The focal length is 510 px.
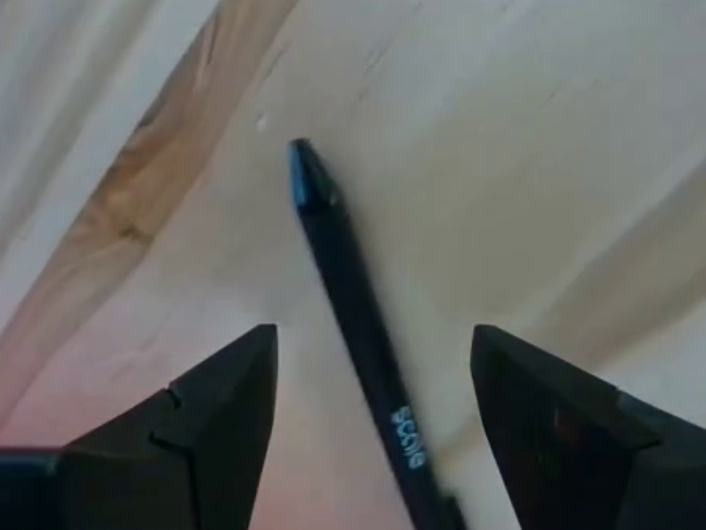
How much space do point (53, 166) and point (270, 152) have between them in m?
0.04

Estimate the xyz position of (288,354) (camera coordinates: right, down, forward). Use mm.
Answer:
(-16, 22, 122)

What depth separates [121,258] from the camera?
4.34 inches

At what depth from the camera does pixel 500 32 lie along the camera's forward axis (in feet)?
0.32

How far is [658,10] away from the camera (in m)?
0.10

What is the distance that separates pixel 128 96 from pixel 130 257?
0.113ft

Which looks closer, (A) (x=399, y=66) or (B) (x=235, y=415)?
(B) (x=235, y=415)

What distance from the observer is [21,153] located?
10.0cm

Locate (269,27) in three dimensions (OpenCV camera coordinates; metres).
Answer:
(-0.016, -0.045, 0.094)

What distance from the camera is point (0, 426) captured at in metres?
0.12

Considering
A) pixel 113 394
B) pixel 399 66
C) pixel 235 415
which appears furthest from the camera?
pixel 113 394

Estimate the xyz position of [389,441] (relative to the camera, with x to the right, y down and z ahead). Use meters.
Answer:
(0.009, 0.045, 0.129)

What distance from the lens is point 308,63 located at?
97 millimetres

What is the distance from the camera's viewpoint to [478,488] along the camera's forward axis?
0.467 feet

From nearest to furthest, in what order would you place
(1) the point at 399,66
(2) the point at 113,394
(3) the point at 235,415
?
(3) the point at 235,415 < (1) the point at 399,66 < (2) the point at 113,394

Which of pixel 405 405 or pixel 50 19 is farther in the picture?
pixel 405 405

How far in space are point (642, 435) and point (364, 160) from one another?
0.07 meters

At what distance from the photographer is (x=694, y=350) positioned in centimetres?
12.8

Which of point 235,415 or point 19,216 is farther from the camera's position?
point 19,216

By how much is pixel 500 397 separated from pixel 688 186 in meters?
0.06

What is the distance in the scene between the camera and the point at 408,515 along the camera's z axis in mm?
142

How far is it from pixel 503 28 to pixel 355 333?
70 mm
